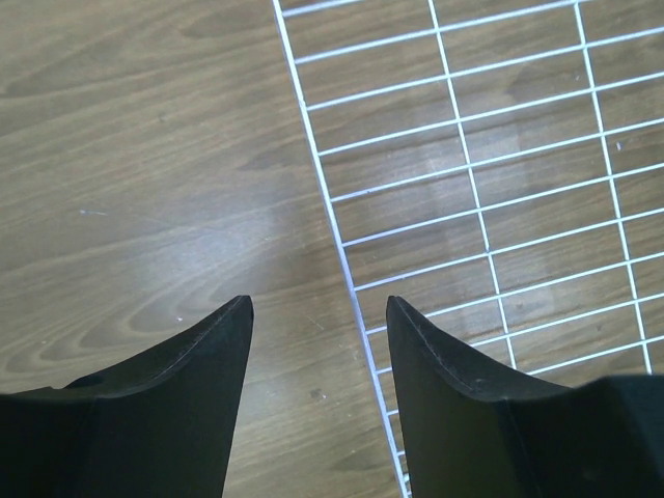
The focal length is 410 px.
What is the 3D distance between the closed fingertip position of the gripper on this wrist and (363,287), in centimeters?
13.5

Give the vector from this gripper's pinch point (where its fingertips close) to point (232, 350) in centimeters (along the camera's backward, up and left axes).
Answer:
(2.6, -1.0, 2.5)

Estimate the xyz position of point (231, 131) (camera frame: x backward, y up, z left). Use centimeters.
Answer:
(-27.0, 8.2, 6.8)

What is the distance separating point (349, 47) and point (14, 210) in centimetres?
24.6

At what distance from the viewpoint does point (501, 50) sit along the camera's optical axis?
279 millimetres

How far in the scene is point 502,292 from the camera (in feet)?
0.956

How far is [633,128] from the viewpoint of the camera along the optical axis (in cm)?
28.8

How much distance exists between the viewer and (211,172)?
27.1cm

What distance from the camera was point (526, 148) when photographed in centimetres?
28.5

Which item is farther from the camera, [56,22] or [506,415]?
[56,22]

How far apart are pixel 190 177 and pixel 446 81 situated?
0.186 m

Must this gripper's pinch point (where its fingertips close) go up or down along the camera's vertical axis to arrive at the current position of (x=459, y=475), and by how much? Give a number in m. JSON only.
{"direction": "down", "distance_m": 0.020}

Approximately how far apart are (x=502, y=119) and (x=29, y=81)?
315 millimetres

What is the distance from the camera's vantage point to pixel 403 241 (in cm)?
28.3

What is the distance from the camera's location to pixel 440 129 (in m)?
0.280

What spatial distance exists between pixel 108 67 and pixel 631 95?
360mm

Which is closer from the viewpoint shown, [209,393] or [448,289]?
[209,393]

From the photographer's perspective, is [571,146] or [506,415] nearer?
[506,415]

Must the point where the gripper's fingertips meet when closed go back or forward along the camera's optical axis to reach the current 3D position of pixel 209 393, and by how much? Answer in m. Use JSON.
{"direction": "back", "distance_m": 0.048}

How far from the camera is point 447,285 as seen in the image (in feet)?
0.945

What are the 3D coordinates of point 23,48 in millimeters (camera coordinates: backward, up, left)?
(-257, 131, 198)

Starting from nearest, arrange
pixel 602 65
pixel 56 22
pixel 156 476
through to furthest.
pixel 156 476
pixel 56 22
pixel 602 65

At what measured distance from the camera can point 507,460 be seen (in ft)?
0.177

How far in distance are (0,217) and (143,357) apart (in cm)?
25.2

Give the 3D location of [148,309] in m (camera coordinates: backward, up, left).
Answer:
(-0.274, -0.038, 0.126)

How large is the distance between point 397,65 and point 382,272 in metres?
0.141

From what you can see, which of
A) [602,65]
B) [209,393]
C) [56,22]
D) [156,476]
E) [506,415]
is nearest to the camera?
[506,415]
